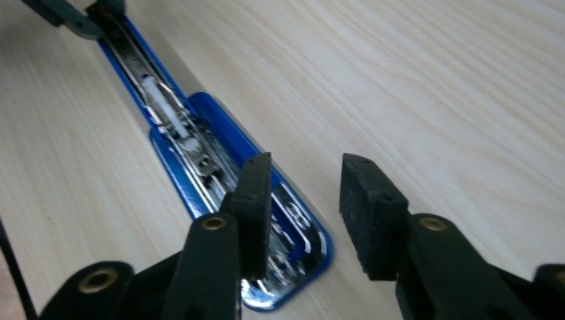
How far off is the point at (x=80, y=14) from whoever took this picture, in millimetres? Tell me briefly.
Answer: The camera is separated from the point at (x=80, y=14) by 166 millimetres.
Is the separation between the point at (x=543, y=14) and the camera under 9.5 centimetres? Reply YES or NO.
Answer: NO
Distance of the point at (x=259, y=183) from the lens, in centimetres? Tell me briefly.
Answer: Measured from the camera, the point at (x=259, y=183) is 8.5 centimetres away.
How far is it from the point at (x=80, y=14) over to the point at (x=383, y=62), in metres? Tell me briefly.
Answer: Between the point at (x=80, y=14) and the point at (x=383, y=62), the distance is 0.184 metres.
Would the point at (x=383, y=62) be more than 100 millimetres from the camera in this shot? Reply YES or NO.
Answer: YES
